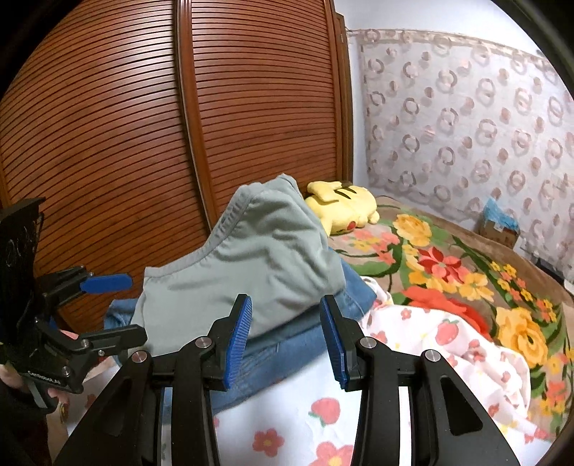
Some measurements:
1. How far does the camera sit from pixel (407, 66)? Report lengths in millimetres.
1178
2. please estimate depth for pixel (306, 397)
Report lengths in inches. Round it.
8
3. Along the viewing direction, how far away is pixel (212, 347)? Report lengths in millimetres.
77
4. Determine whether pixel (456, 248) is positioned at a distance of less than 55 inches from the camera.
yes
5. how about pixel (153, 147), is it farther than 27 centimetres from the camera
yes
